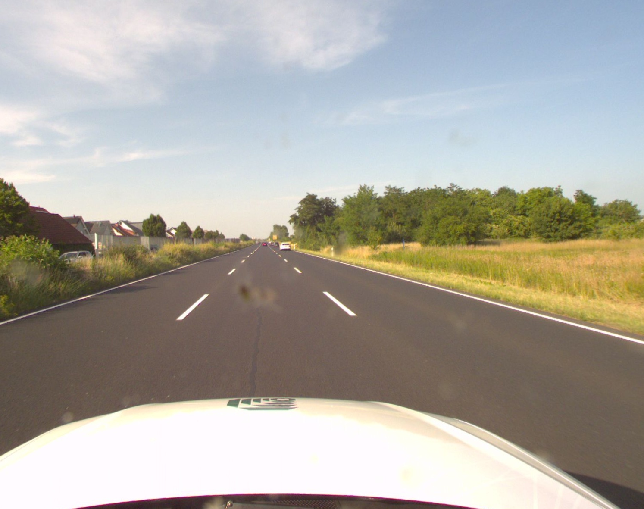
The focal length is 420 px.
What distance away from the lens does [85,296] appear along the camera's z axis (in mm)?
11683

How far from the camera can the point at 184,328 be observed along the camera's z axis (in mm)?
7260

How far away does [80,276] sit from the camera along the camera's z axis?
13.7 m

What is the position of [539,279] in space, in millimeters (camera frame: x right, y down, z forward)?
(8150, 908, 17698)

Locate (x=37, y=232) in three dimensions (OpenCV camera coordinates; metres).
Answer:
(-27.69, -2.08, 36.73)

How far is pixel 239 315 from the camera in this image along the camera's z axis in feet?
28.1

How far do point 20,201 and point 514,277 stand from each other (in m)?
41.3

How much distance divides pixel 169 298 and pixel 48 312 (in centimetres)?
312

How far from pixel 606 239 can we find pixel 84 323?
5374cm

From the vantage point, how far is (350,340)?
665 cm

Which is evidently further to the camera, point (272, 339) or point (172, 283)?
point (172, 283)

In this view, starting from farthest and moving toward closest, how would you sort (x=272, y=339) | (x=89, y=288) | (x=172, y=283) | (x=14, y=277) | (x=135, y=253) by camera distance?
(x=135, y=253)
(x=172, y=283)
(x=89, y=288)
(x=14, y=277)
(x=272, y=339)

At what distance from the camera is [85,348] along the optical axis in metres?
5.69

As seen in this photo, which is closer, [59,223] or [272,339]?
[272,339]

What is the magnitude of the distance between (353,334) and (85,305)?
7.11 m

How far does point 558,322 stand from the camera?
328 inches

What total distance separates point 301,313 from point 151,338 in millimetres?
3408

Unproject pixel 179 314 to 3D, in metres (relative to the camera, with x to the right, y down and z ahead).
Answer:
(-3.06, 1.28, 8.61)

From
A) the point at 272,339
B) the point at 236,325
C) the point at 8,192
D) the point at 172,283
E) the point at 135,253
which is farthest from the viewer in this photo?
the point at 8,192

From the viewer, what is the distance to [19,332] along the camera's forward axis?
6671mm

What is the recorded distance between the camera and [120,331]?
6.97 metres

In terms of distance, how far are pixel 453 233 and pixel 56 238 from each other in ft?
160
